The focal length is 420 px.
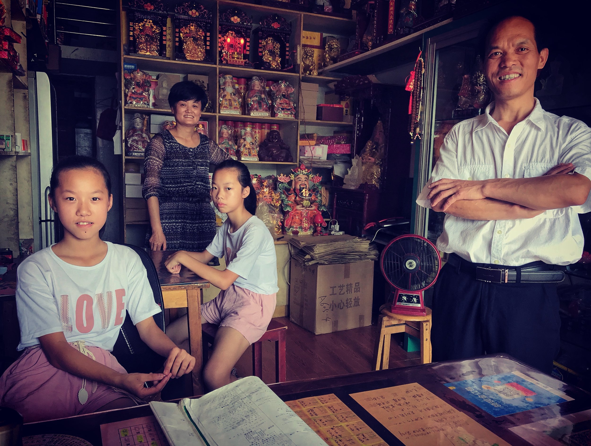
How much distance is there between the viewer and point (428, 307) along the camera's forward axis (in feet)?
7.79

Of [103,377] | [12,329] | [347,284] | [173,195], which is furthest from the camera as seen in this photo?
[347,284]

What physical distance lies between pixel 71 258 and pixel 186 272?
0.56m

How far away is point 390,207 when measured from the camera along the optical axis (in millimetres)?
3434

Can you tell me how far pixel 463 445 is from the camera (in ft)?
2.20

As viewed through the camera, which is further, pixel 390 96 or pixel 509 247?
pixel 390 96

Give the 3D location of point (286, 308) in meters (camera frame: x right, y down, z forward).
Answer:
(-0.07, 0.71, 3.52)

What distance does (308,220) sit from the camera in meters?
3.62

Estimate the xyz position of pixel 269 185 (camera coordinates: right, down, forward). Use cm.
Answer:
(-23, -34, 384)

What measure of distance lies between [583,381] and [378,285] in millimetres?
1659

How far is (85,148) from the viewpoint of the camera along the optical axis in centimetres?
612

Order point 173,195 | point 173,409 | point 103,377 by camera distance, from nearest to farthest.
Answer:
point 173,409
point 103,377
point 173,195

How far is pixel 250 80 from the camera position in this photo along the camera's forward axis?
370 centimetres

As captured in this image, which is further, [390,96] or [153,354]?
[390,96]

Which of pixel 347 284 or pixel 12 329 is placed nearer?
pixel 12 329

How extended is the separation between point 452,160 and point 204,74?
270cm

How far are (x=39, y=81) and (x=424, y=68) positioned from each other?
8.20 feet

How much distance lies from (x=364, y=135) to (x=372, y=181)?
0.47m

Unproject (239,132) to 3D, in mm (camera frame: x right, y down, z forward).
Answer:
(-485, -787, 3688)

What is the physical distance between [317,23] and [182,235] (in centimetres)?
239

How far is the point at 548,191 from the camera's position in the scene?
1173 millimetres

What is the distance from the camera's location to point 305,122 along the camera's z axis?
3.78m

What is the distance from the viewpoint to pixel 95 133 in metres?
5.10
